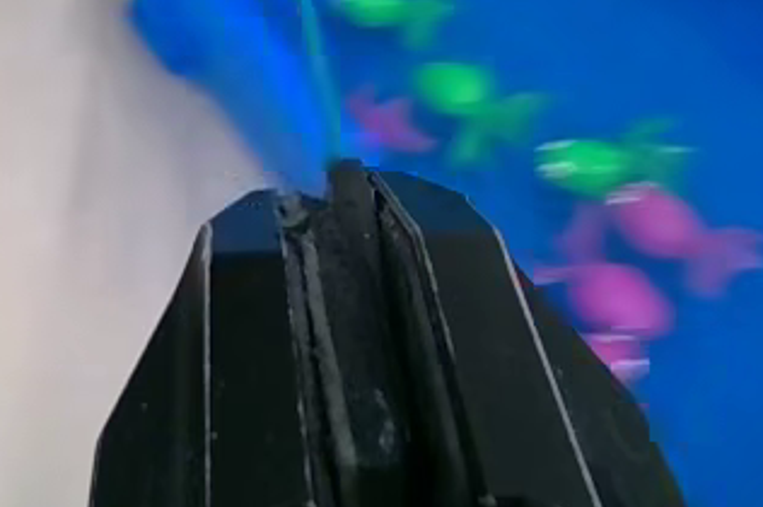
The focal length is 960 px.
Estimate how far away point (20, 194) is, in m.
0.31
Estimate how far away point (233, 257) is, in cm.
7.5
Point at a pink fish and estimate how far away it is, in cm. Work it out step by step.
Location: (657, 220)
Opposite edges: (606, 206), (744, 270)
Apparent span = √((744 − 606)² + (270 − 206)²) = 152 px
True span ≈ 3.8 cm
Distance = focal length × true span / apparent span = 960 × 3.8 / 152 = 24.0 cm
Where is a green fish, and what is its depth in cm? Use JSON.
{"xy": [452, 88], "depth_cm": 28.8}
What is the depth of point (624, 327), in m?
0.24
